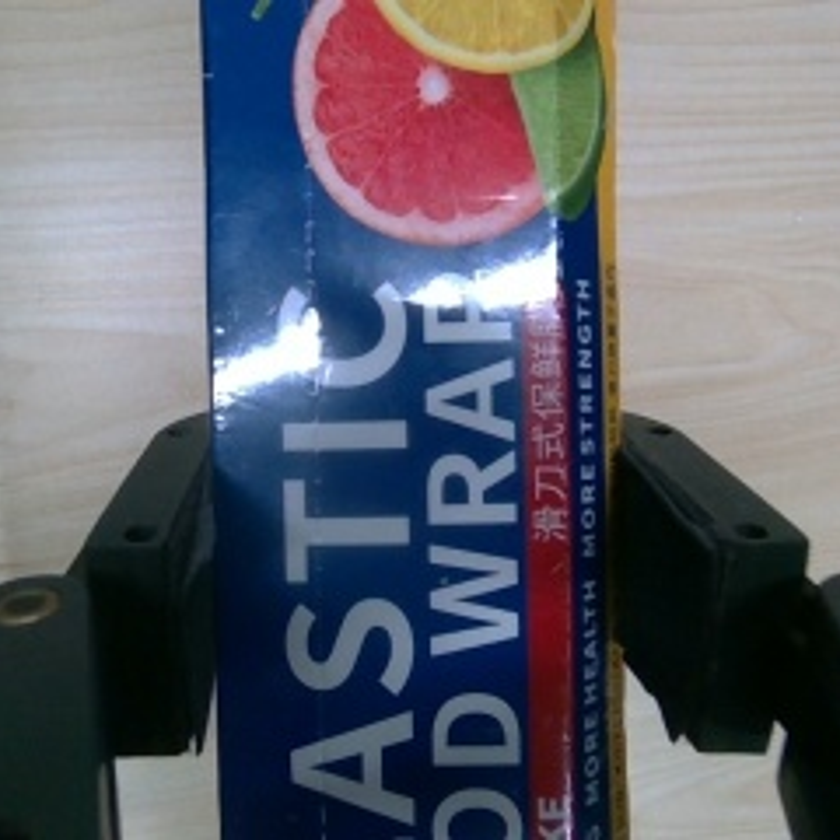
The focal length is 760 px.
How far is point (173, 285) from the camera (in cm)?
24.0
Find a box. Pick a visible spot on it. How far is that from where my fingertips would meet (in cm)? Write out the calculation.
Where the fingertips would meet: pixel (404, 470), depth ≈ 11.4 cm
Box: pixel (411, 421), depth ≈ 8.4 cm
Forward = object depth − fingertip depth = 8.4 − 11.4 = -3.0 cm
Right of the fingertips ≈ -0.2 cm
Down from the fingertips ≈ -0.7 cm
Straight-line distance = √(forward² + right² + down²) = √((-3.0)² + (-0.2)² + (-0.7)²) = 3.1 cm
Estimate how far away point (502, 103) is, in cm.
8.4
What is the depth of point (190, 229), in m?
0.240
